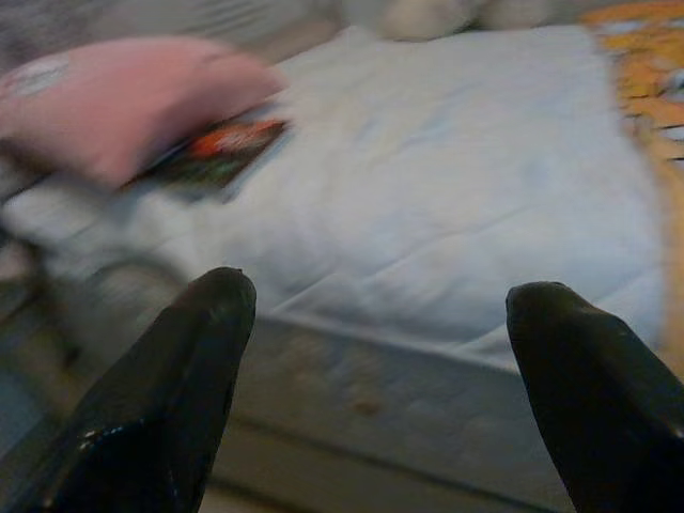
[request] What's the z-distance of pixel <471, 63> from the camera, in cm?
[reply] 90.1 cm
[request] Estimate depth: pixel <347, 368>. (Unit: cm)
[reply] 45.2 cm
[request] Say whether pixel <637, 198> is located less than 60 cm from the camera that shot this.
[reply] yep
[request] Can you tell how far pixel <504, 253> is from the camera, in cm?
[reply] 40.4 cm
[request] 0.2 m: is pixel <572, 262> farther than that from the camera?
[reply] yep
